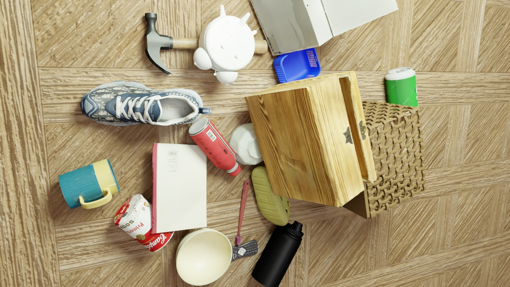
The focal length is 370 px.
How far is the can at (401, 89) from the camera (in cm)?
115.4
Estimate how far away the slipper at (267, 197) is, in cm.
103.1
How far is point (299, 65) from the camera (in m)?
0.957
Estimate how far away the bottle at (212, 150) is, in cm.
92.9
